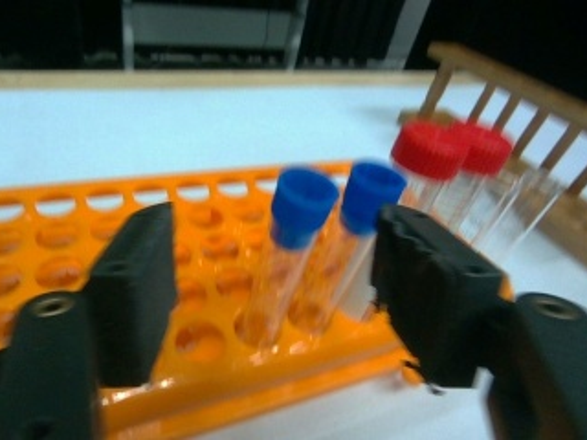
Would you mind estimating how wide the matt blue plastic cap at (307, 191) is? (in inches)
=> 0.6 inches.
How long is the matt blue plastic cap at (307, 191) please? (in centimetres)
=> 2.3 centimetres.
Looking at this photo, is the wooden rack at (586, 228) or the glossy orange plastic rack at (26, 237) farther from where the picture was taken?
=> The wooden rack.
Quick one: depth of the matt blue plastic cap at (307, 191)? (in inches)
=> 4.2 inches.
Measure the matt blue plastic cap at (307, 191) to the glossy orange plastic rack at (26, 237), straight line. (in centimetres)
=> 12.6 centimetres.
